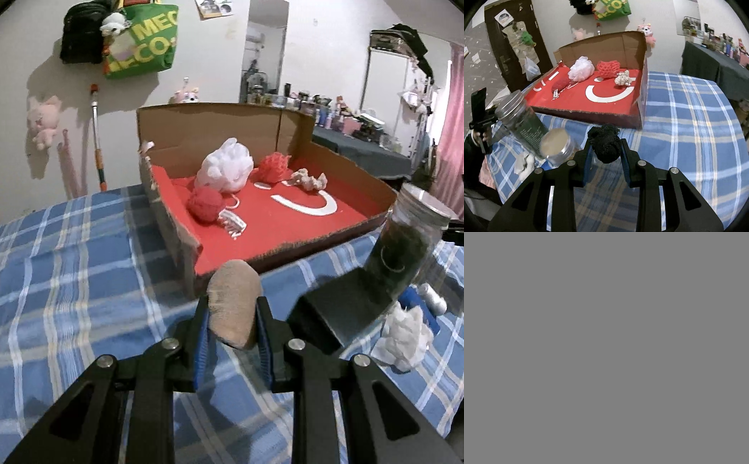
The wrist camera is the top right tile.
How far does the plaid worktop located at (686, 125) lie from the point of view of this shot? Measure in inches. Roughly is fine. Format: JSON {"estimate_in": 6}
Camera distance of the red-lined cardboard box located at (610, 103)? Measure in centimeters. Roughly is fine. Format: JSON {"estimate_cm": 25}
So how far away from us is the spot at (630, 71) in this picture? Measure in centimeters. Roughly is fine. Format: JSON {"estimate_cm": 35}
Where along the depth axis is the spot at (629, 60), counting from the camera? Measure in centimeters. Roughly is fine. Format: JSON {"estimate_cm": 34}
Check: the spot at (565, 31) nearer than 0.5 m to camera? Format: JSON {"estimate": false}
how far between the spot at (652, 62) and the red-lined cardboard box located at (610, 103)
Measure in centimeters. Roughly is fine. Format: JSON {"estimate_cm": 109}
